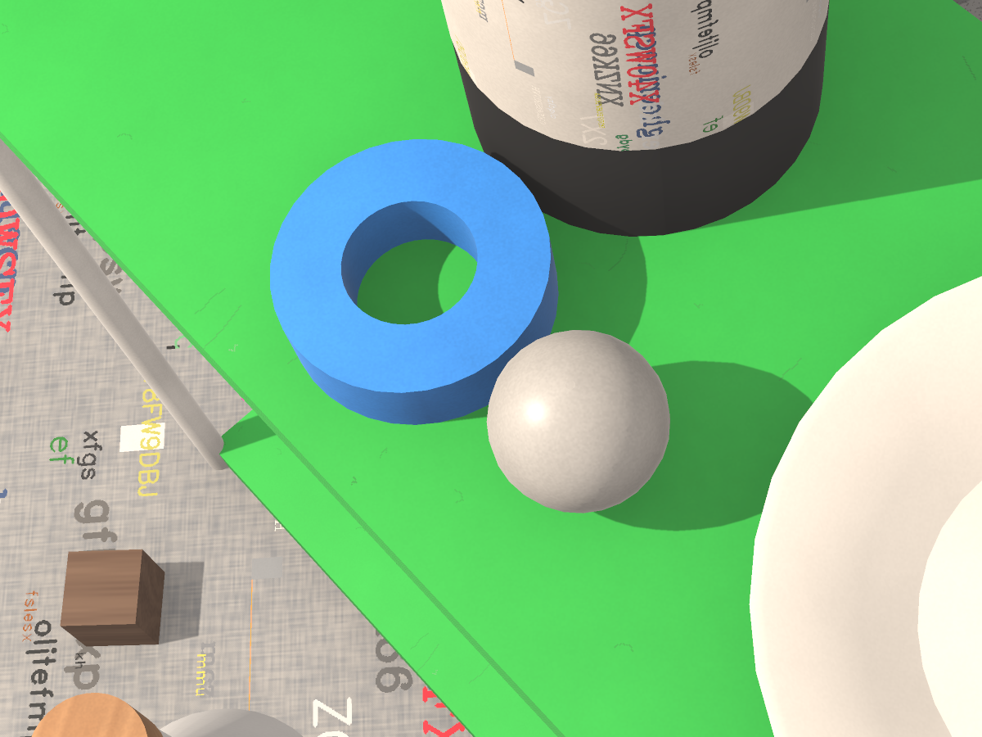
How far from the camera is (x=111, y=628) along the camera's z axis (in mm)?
723

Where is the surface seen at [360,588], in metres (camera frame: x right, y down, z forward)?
(-0.054, 0.090, 0.727)

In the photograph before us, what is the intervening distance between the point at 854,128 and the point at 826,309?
1.94 inches

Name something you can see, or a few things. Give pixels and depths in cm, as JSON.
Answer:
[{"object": "cube", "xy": [113, 598], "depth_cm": 72.2}]

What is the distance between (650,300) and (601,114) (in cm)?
5.8

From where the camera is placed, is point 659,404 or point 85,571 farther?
point 85,571

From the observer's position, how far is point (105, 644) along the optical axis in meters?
0.747

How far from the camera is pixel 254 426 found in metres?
0.764

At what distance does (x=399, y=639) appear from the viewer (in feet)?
2.350

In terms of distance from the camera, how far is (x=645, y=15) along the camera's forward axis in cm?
34.2

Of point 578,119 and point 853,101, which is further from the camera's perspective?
point 853,101

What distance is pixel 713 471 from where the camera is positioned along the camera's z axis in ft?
1.304

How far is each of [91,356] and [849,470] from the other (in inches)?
19.74

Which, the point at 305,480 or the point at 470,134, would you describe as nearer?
the point at 470,134

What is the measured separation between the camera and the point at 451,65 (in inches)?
17.75

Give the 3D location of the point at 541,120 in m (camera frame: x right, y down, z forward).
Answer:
(0.011, -0.054, 0.387)

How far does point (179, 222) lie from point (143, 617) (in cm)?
32.4

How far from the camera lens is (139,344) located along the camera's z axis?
0.659 meters
